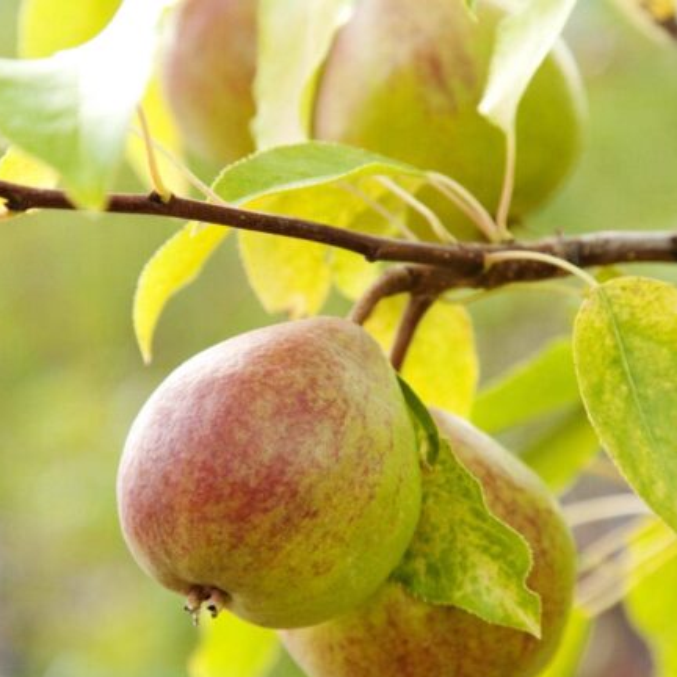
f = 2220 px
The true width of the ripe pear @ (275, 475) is 6.3 centimetres.
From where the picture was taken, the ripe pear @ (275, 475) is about 43.9 centimetres away.
